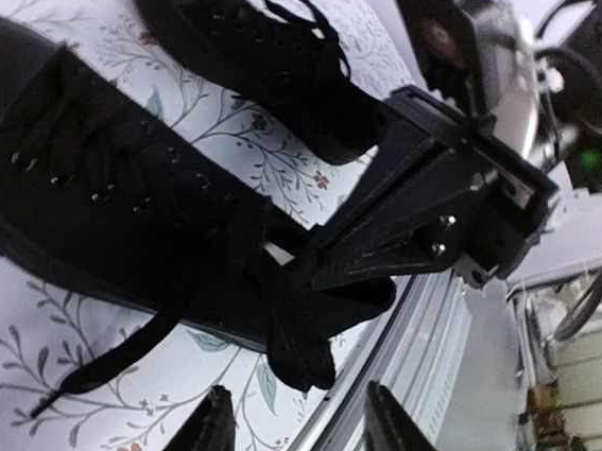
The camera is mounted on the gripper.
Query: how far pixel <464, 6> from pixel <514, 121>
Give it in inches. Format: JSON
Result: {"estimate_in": 2.8}
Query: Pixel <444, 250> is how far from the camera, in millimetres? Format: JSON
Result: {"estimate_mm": 161}
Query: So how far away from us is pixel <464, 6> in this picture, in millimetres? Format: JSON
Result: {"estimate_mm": 80}
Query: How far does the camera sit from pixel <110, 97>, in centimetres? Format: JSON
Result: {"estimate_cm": 12.3}
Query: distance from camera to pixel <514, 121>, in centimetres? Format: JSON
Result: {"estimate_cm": 13.2}
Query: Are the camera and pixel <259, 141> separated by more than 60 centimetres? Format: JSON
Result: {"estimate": false}
